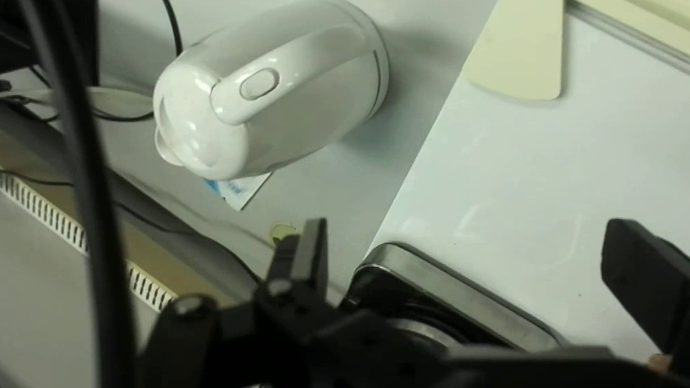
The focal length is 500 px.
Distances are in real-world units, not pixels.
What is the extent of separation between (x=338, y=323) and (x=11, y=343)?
80.5 centimetres

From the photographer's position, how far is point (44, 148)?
3.112ft

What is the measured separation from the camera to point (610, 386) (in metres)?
0.087

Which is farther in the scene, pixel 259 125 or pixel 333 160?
pixel 333 160

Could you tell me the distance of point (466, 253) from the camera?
0.456 metres

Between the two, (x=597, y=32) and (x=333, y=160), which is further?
(x=333, y=160)

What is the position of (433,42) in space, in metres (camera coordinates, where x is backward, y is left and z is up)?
(-0.544, -0.097, 0.166)

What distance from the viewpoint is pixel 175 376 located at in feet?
0.299

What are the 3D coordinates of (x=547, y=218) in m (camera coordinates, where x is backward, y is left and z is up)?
(-0.406, -0.166, -0.020)

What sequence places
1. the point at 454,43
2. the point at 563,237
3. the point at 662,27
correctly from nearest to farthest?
the point at 662,27
the point at 563,237
the point at 454,43

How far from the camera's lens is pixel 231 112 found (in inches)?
16.35

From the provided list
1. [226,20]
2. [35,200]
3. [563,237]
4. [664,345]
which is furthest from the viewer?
[35,200]

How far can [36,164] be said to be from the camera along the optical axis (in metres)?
0.907

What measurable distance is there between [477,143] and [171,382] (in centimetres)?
35.7

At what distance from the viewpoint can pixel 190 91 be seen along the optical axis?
43.7cm

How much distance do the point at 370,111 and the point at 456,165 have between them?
0.176 meters

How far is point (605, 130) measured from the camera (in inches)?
14.07

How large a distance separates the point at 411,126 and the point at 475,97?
0.215m

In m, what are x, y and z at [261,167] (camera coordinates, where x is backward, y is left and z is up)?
(-0.479, 0.078, 0.025)

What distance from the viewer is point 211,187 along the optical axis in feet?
2.762

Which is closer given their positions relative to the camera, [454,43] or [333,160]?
[454,43]

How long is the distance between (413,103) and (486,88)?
21.7 cm

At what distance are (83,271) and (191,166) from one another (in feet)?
1.612
